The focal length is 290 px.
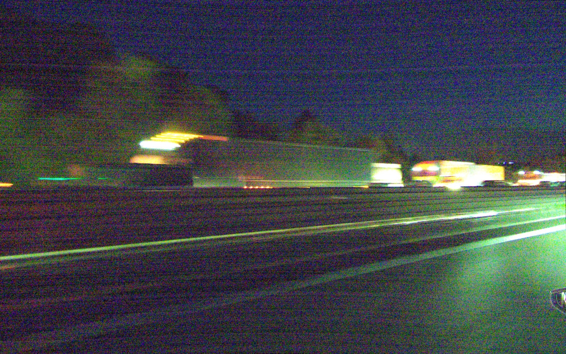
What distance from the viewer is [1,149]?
73.6ft

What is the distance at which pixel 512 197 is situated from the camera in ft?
35.1

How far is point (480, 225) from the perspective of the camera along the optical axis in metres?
8.95

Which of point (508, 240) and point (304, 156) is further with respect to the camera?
point (304, 156)

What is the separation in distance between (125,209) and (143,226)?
0.34m

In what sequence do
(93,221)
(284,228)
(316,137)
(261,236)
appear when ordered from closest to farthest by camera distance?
1. (93,221)
2. (284,228)
3. (261,236)
4. (316,137)

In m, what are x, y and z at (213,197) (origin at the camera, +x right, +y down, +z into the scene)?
(-1.25, 0.31, 5.08)

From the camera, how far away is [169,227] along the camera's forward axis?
4.56 m

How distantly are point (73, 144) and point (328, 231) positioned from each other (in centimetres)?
2708

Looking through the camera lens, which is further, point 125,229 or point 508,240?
point 508,240

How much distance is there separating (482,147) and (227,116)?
66835 mm

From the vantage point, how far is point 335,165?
70.0ft

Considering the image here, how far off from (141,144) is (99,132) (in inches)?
135

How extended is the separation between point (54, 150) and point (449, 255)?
30109mm

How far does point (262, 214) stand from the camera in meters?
5.33

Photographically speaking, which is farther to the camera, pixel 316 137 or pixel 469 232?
pixel 316 137

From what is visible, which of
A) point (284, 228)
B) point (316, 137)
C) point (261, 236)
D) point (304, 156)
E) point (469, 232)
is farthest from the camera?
point (316, 137)

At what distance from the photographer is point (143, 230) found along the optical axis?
4.39 metres

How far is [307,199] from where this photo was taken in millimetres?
5904

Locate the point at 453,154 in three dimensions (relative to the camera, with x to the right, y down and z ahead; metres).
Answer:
(32.63, -4.55, 56.29)

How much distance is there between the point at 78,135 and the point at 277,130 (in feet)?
68.6

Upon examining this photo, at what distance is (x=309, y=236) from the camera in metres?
6.69

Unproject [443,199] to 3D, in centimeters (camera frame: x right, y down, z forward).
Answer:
(456, 57, 835)
